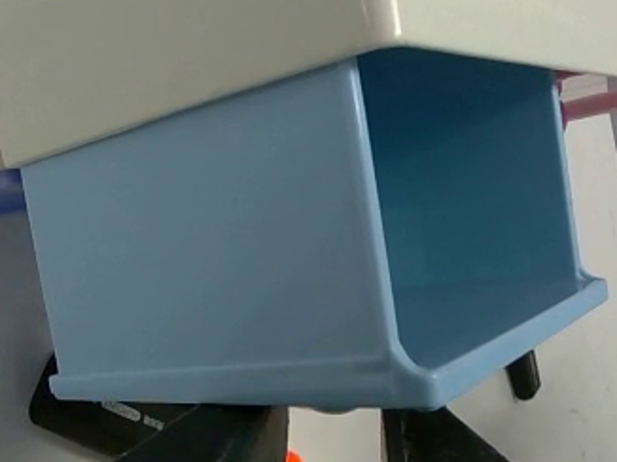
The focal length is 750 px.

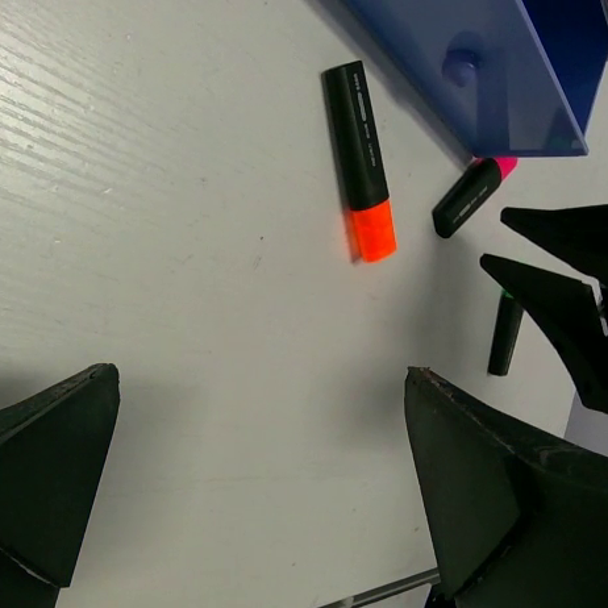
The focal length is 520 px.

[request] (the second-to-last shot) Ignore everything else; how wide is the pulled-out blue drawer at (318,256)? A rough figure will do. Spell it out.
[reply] Four centimetres.
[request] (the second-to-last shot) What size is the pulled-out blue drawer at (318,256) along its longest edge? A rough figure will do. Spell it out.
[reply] Ten centimetres.
